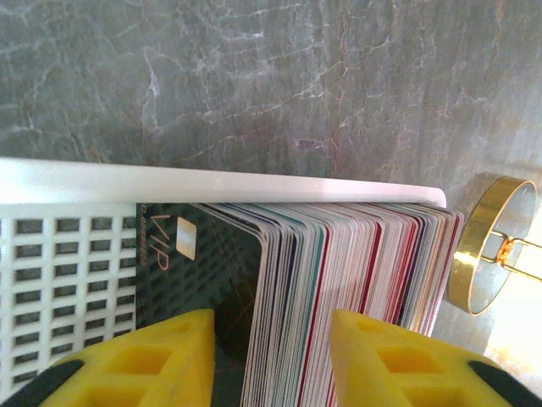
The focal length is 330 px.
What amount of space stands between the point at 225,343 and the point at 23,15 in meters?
0.099

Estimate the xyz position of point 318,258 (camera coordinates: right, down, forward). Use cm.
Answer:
(1.2, 1.6, 9.3)

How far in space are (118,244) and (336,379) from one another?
8.1 centimetres

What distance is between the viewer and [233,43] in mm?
119

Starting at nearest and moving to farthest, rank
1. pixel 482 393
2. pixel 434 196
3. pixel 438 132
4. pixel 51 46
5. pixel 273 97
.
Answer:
1. pixel 482 393
2. pixel 51 46
3. pixel 273 97
4. pixel 434 196
5. pixel 438 132

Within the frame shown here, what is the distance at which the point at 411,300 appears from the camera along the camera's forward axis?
0.144 metres

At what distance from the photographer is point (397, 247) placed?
121mm

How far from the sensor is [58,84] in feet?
0.299

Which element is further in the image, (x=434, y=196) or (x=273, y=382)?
(x=434, y=196)

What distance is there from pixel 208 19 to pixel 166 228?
7.1 cm

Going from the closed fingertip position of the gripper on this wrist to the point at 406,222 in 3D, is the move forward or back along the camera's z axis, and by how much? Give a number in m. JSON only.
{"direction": "forward", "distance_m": 0.027}

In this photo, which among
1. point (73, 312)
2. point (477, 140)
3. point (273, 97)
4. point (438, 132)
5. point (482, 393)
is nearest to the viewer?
point (482, 393)

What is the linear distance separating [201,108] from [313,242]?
6.4 cm

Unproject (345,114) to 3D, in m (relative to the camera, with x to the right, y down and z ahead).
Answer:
(0.035, -0.043, 0.166)

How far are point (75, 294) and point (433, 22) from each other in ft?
0.724

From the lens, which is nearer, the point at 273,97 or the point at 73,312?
the point at 73,312

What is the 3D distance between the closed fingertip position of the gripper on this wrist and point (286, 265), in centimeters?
2.1

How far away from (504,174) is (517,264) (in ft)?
0.460

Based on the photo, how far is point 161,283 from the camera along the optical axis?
0.106 meters

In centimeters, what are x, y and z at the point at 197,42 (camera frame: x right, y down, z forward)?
(-2.6, -5.3, 11.1)

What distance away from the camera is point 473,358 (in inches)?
2.56

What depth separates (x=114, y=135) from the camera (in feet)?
0.341

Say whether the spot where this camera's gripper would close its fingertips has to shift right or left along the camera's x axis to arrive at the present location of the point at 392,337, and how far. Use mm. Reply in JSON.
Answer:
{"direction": "right", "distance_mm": 26}

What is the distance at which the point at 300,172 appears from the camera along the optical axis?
0.159m

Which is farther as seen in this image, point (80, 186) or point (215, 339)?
point (215, 339)

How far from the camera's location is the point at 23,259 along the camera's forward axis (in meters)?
0.096

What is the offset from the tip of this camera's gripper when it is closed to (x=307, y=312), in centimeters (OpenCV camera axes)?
(0.9, -0.2, 0.4)
